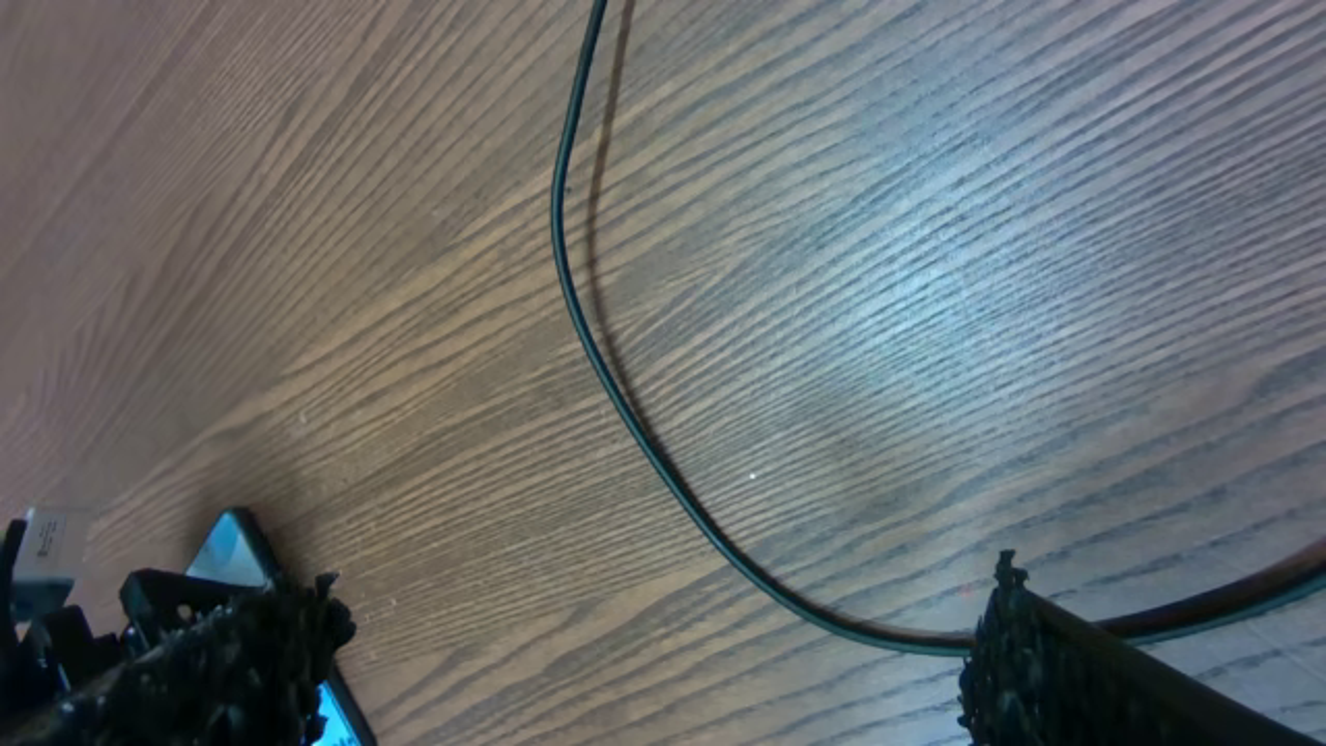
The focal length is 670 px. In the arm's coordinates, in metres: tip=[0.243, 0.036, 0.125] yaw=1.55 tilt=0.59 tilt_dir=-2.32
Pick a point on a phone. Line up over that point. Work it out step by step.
Phone: at (237, 560)
Where the gripper would land: (850, 459)
Gap right in the picture ≈ -0.322 m
Gap up in the picture ≈ -0.083 m
Picture right, in the arm's axes = (cos(yaw), sin(yaw)) = (cos(1.55), sin(1.55)) = (0.021, 1.000)
Picture up, in the arm's axes = (-sin(yaw), cos(yaw)) = (-1.000, 0.021)
Move = gap right × picture right + gap up × picture up = -0.322 × (0.021, 1.000) + (-0.083) × (-1.000, 0.021) = (0.076, -0.324) m
Target = tip + move = (0.243, 0.036) + (0.076, -0.324) = (0.319, -0.288) m
Length of the move = √(0.076² + (-0.324)²) = 0.333 m
Lined up already (within 0.02 m)? 0.333 ≥ 0.02, so no
